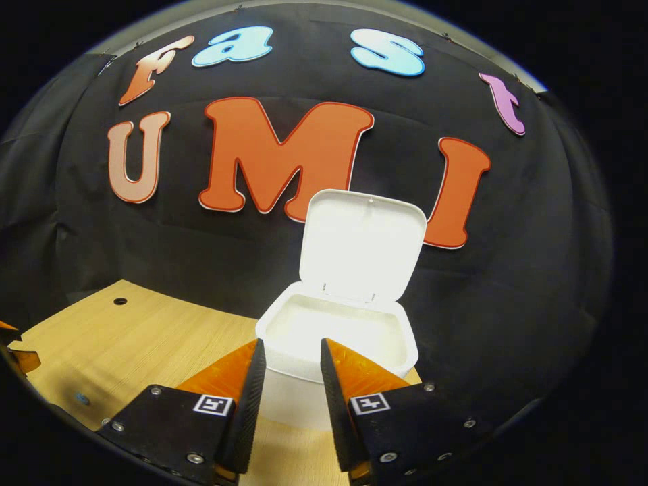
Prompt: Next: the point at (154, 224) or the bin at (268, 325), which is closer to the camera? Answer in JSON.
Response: {"answer": "bin at (268, 325)"}

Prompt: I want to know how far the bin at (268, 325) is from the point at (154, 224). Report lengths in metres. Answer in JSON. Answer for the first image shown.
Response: {"answer_m": 0.498}

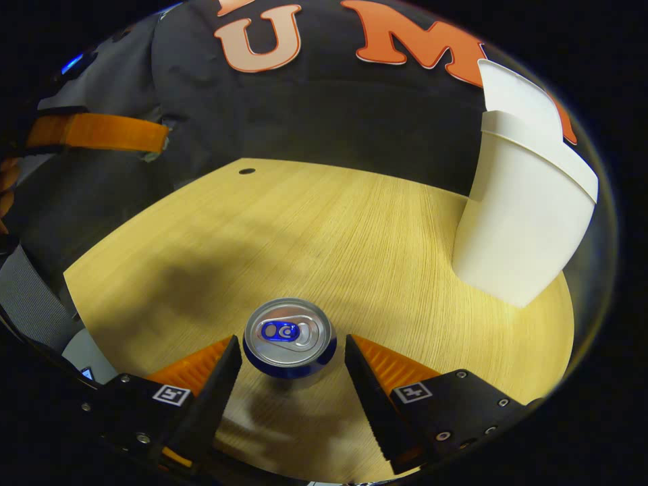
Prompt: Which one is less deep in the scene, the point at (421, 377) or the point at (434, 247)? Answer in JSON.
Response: {"answer": "point at (421, 377)"}

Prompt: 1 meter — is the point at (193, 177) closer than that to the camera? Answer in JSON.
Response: {"answer": true}

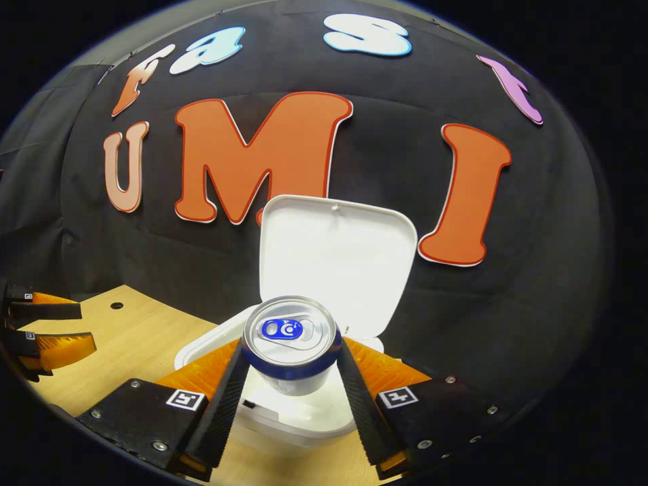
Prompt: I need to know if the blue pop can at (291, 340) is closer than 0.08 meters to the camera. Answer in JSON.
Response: {"answer": false}

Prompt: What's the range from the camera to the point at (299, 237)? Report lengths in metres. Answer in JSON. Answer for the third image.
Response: {"answer_m": 0.256}

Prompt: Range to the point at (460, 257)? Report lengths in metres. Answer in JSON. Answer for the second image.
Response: {"answer_m": 0.290}

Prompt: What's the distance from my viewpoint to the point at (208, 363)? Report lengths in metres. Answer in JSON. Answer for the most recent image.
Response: {"answer_m": 0.089}

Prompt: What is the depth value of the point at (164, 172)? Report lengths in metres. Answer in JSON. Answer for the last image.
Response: {"answer_m": 0.366}

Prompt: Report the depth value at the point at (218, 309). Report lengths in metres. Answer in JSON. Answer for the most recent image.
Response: {"answer_m": 0.523}

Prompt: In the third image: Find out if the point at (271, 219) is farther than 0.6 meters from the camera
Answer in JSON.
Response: {"answer": false}

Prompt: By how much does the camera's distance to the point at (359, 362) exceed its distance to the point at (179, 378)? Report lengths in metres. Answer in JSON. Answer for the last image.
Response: {"answer_m": 0.035}

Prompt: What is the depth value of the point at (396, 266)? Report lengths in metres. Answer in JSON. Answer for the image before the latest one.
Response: {"answer_m": 0.312}

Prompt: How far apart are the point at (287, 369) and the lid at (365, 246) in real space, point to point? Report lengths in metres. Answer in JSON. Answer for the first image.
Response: {"answer_m": 0.227}

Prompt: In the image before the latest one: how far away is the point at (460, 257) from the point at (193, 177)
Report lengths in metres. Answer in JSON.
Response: {"answer_m": 0.848}

